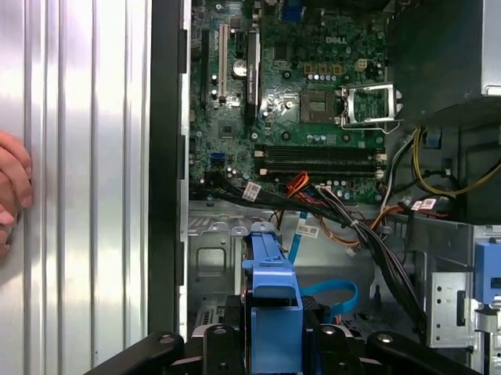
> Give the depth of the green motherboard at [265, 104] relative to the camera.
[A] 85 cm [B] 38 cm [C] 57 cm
[B] 38 cm
